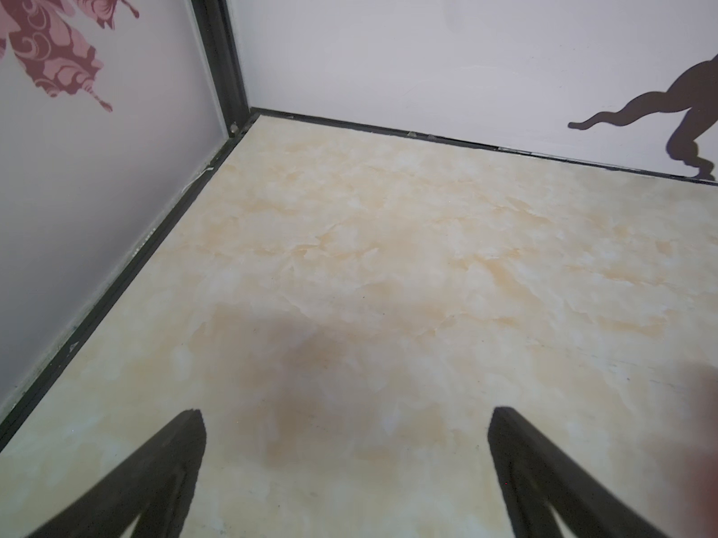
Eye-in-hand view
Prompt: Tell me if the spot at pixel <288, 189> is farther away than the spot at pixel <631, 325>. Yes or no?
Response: Yes.

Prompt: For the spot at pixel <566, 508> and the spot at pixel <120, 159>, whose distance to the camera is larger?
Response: The spot at pixel <120, 159>.

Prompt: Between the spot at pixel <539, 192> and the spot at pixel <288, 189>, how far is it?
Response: 28.1 cm.

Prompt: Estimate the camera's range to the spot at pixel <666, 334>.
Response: 25.5 cm.

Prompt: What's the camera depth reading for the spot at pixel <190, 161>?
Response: 37.0 cm.

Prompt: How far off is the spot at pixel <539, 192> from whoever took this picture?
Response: 34.8 cm.

